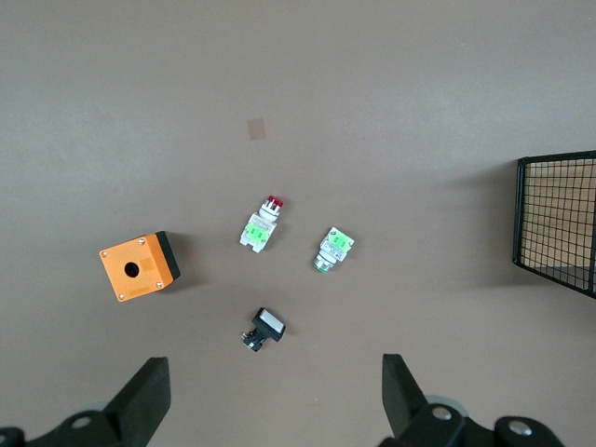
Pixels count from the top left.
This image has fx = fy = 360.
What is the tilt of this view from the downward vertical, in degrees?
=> 8°.
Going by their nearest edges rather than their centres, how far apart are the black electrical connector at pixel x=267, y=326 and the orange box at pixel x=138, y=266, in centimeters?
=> 12.9 cm.
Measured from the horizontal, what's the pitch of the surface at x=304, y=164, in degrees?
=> 0°.
